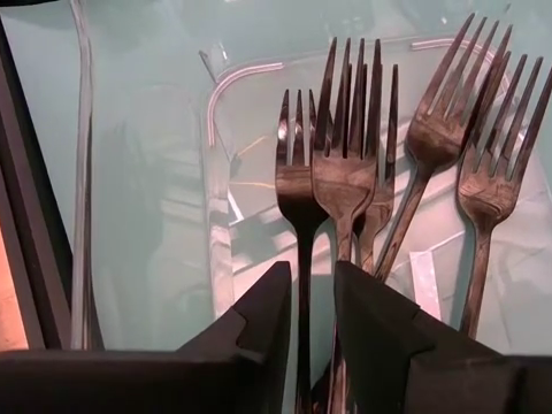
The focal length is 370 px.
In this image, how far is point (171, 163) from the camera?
0.18m

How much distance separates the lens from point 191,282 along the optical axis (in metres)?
0.17

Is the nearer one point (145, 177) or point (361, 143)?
point (361, 143)

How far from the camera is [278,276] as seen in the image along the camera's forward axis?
92 mm

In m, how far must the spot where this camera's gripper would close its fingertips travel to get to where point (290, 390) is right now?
0.06

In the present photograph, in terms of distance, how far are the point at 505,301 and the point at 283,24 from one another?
0.17 meters

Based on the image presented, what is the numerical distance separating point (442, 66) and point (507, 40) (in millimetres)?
33

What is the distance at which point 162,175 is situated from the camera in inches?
7.09

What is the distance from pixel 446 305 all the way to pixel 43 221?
180 mm

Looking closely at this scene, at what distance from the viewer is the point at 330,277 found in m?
0.15

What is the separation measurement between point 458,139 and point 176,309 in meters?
0.14

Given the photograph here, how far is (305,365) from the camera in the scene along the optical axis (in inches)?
5.45

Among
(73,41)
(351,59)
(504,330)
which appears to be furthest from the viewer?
(73,41)

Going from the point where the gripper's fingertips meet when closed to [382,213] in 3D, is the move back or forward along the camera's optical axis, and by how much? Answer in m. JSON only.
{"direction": "forward", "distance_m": 0.039}

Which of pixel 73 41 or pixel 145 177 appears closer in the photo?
pixel 145 177

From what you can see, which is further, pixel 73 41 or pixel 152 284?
pixel 73 41

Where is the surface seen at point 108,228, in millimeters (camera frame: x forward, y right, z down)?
(177, -80, 10)

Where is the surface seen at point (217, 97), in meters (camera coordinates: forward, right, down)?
(0.188, -0.029, -0.055)

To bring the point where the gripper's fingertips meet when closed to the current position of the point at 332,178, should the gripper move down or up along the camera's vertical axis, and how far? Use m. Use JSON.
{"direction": "up", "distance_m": 0.031}

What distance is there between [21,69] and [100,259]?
0.12 meters

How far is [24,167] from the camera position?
0.18 m

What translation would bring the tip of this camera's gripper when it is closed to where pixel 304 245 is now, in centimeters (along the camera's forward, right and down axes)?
(4.2, 0.1, -0.5)

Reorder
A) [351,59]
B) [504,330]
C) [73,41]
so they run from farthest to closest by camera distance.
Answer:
1. [73,41]
2. [351,59]
3. [504,330]

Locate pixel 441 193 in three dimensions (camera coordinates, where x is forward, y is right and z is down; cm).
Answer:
(16.1, 7.1, -0.6)

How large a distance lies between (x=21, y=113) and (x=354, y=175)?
168 mm

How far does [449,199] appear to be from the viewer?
161mm

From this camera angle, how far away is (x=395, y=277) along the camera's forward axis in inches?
5.95
